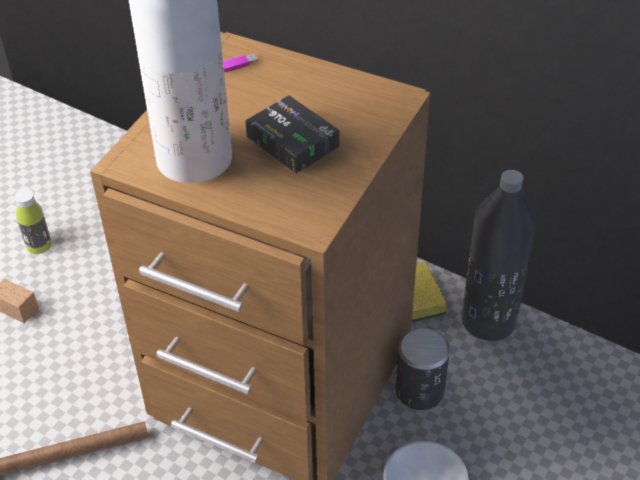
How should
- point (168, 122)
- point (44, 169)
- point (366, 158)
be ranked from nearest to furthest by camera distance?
point (168, 122), point (366, 158), point (44, 169)

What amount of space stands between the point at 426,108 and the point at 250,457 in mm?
517

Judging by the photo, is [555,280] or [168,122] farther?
[555,280]

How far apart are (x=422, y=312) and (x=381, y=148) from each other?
1.639ft

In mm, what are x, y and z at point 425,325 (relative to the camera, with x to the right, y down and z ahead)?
(168, 136, 1675)

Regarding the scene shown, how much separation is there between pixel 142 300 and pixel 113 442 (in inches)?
11.51

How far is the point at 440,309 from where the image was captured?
5.495 feet

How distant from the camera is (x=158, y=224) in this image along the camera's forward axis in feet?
3.927

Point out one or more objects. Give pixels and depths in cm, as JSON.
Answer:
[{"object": "box", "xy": [292, 133], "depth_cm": 120.9}]

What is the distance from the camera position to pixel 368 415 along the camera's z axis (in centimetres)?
155.7

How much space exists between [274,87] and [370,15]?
2.104ft

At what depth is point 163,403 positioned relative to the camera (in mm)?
1492

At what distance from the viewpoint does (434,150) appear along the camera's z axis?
2.027m

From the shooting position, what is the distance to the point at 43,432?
5.071ft

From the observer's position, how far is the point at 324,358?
124.9 cm

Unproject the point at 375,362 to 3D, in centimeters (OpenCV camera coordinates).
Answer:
(7.9, 17.4, 149.0)

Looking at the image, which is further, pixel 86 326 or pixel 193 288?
pixel 86 326

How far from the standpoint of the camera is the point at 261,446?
144.5 centimetres
